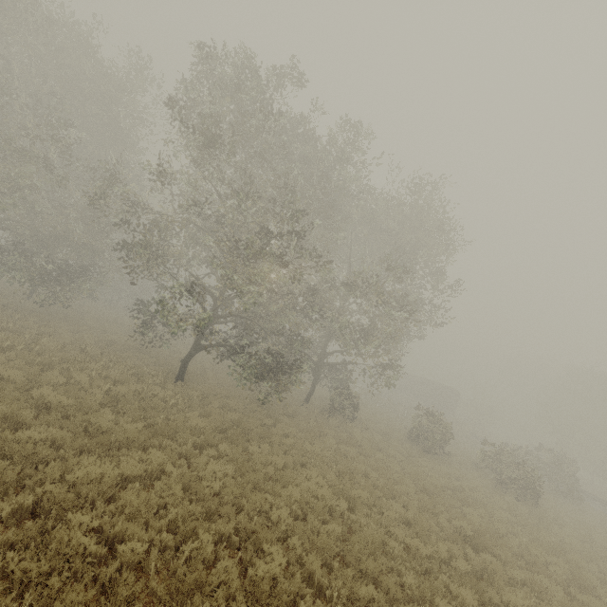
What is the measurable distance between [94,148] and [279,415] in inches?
927

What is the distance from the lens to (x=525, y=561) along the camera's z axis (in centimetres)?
1080

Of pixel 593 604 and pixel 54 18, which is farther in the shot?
pixel 54 18

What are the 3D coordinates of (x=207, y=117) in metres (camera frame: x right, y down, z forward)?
(-3.85, -7.46, 12.15)

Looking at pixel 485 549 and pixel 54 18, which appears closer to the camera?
pixel 485 549

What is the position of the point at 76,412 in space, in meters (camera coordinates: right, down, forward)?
(-7.02, 3.35, 9.38)

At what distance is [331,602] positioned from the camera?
20.3 feet

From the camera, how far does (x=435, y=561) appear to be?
8688 millimetres

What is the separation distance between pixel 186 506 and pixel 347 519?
536cm

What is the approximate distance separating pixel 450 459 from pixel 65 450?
888 inches

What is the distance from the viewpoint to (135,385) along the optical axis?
12805 millimetres

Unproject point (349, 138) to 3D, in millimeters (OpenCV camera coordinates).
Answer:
(2524, -9031, 16656)

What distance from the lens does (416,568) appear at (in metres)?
8.04

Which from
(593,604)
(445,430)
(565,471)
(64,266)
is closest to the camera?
(593,604)

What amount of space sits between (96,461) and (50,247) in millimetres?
20214

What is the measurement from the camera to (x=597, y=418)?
34.1 metres

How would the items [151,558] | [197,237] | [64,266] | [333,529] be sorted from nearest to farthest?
[151,558] < [333,529] < [197,237] < [64,266]

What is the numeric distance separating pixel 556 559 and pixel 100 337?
25618 millimetres

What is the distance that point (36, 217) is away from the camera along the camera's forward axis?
19.6 m

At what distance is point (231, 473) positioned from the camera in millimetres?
9242

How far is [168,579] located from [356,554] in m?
4.45

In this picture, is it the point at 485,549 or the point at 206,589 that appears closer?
the point at 206,589

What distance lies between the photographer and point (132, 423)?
9781 mm
